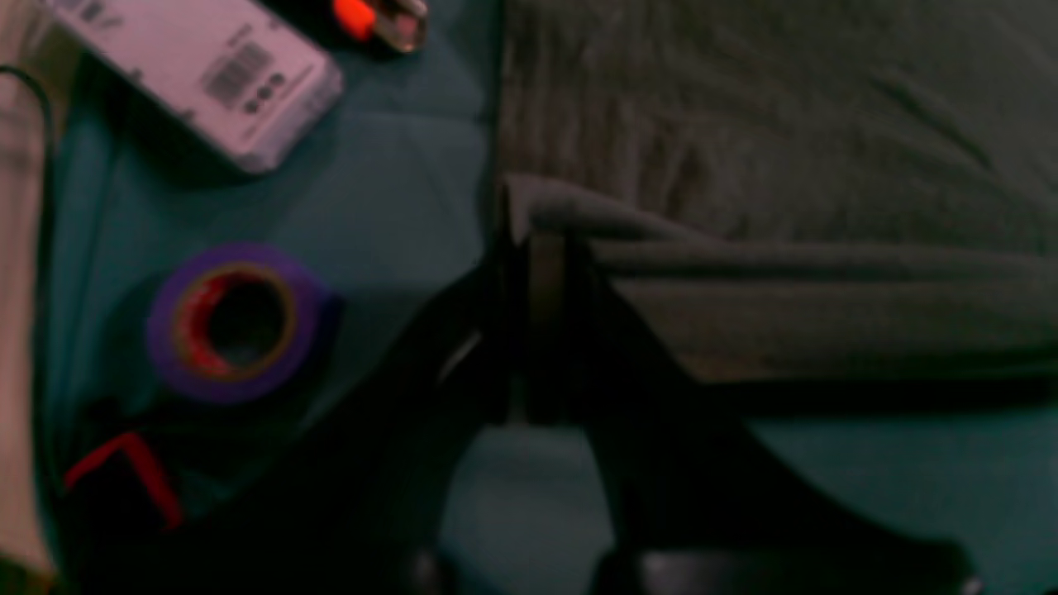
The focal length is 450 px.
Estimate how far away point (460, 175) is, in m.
0.166
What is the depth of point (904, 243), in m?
0.161
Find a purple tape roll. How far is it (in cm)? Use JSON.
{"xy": [200, 374], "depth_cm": 13.9}
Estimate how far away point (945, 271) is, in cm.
15.9
